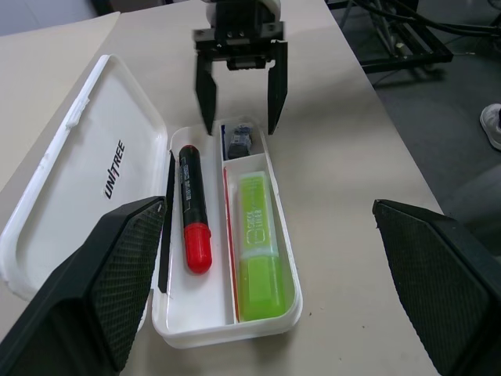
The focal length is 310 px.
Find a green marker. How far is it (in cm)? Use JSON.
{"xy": [259, 234], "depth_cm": 20.7}
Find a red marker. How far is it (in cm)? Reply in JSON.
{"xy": [194, 209], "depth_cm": 22.3}
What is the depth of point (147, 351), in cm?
17.8
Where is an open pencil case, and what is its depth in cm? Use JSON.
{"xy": [117, 164], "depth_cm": 20.6}
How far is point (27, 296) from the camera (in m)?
0.12
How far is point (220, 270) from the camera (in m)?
0.20
